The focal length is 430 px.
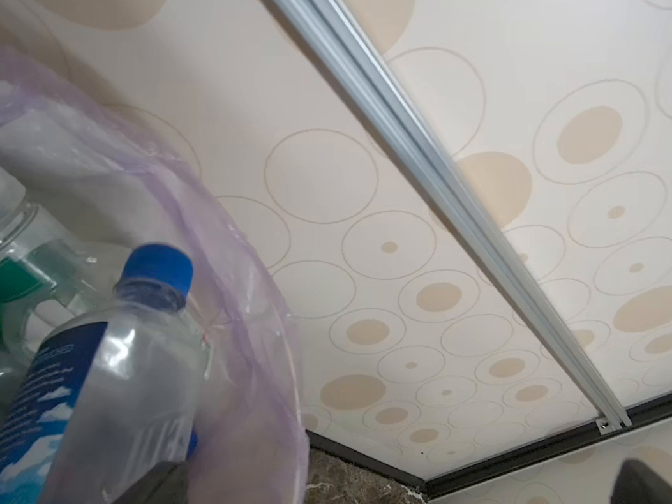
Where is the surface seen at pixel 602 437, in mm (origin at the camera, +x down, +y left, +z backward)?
(340, -522, -776)

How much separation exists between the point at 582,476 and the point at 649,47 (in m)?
0.778

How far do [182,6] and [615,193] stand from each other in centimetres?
41.8

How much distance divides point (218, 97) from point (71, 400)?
238mm

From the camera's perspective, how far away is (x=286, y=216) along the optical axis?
439 mm

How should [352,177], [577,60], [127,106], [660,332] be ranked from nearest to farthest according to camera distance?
[577,60] < [127,106] < [352,177] < [660,332]

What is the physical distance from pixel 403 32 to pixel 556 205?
0.239 m

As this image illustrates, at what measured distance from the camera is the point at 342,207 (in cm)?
43.0

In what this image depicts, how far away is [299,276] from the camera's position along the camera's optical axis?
502 millimetres

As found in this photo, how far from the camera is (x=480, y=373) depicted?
2.186 ft

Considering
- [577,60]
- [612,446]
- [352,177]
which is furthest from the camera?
[612,446]

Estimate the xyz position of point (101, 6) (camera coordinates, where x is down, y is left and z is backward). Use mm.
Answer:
(-153, 152, -307)

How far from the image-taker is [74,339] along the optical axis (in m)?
0.194

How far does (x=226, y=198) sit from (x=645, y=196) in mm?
427

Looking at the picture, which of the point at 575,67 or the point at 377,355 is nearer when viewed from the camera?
the point at 575,67

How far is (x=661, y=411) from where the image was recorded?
726mm

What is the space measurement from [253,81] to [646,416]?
866 millimetres

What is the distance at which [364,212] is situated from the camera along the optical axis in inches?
17.13

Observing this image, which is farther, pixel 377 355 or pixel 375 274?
pixel 377 355

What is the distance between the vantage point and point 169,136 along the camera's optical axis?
376mm

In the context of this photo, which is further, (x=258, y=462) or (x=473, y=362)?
(x=473, y=362)

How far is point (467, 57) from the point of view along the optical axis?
1.045 feet

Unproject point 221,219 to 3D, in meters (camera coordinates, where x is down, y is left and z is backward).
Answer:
(-0.020, 0.071, -0.290)
